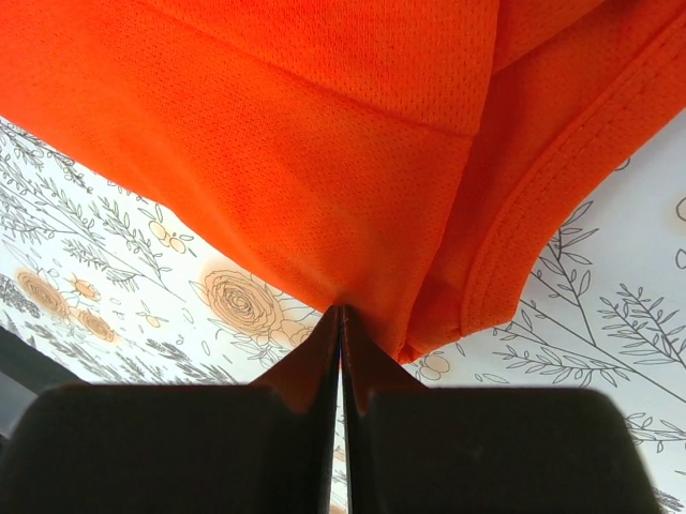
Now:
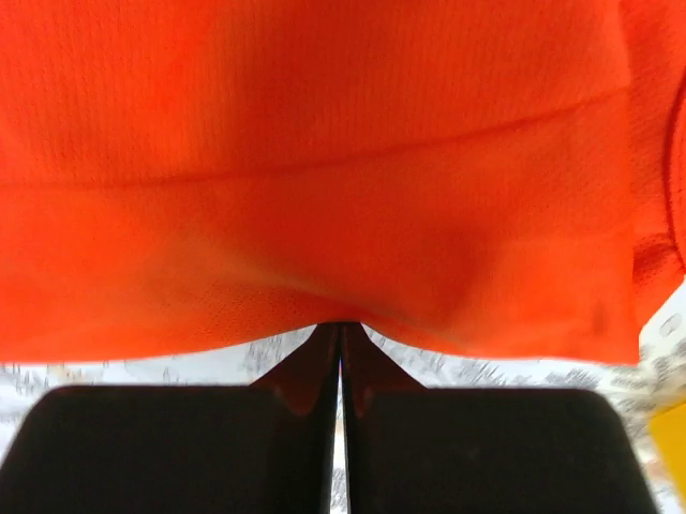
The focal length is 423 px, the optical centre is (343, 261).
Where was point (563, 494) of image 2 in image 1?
on the gripper
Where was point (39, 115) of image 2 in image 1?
out of view
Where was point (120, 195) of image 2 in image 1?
out of view
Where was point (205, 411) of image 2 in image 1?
on the gripper
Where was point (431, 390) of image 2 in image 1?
on the gripper
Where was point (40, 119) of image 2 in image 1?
out of view
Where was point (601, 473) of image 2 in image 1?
on the gripper
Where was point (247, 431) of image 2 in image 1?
on the gripper
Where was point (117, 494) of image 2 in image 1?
on the gripper
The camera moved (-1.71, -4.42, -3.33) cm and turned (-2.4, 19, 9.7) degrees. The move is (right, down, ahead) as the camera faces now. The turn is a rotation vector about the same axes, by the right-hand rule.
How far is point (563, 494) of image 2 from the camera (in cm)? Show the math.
Same point in image 1: it moves with the camera, so can't triangulate
Depth by eye ≈ 2.9 cm
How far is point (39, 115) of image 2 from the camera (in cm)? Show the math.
Same point in image 1: out of view, so can't triangulate
Depth by eye ≈ 9.6 cm
